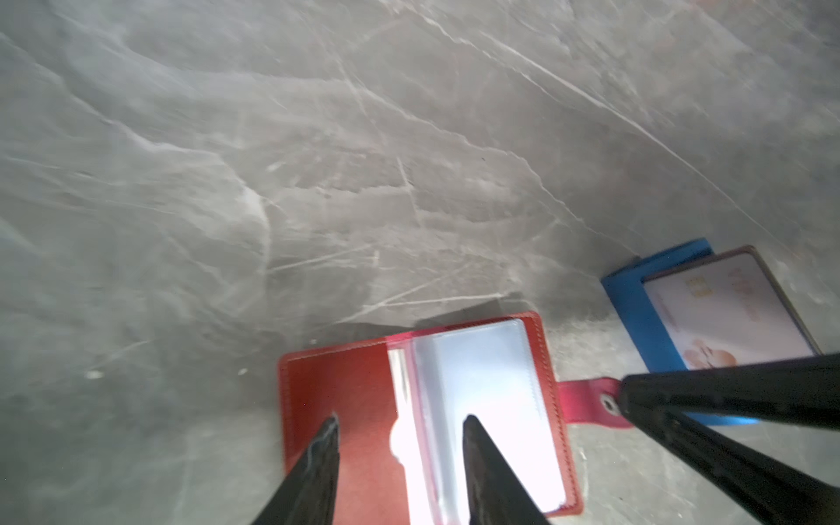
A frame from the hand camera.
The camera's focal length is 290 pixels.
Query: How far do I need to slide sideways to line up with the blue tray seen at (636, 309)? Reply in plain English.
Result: Should be 158 mm right.
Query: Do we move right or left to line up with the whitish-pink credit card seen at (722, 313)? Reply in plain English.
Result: Right!
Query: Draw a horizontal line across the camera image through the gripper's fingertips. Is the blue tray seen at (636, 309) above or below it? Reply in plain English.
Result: The blue tray seen at (636, 309) appears above the gripper's fingertips in the camera image.
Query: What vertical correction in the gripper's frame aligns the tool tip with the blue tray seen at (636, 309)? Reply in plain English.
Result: Shift 31 mm down.
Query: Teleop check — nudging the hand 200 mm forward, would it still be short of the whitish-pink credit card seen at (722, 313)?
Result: nope
